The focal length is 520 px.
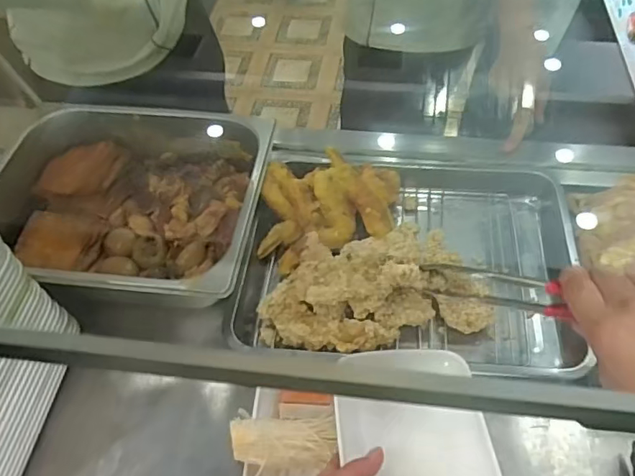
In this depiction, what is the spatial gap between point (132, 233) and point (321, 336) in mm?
270

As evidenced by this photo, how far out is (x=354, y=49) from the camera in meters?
1.096

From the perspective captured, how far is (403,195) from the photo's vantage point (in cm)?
68.8

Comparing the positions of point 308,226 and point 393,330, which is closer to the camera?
point 393,330

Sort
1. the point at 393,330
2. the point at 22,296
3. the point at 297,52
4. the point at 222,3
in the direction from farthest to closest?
the point at 222,3 > the point at 297,52 > the point at 393,330 > the point at 22,296

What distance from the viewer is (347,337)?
0.539 meters

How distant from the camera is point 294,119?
1.917m

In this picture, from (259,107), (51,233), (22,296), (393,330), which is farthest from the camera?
(259,107)

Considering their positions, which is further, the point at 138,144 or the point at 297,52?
the point at 297,52

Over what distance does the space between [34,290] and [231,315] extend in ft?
0.620

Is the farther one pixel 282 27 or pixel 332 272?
pixel 282 27

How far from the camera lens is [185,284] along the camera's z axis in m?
0.533

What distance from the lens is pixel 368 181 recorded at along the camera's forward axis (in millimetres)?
633

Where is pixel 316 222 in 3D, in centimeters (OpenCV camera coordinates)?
(0.0, -1.9, 63.3)

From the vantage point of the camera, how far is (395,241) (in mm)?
592

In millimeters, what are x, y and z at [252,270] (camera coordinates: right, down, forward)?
(-76, 39, 617)

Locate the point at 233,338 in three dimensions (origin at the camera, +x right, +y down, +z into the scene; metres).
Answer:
(-0.088, 0.106, 0.555)

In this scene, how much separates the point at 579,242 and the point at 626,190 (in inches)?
4.18

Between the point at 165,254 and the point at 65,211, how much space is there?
0.142 meters

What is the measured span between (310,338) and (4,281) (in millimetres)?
284

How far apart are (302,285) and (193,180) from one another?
0.213m

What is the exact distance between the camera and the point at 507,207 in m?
0.676

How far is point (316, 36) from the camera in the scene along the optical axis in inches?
83.86
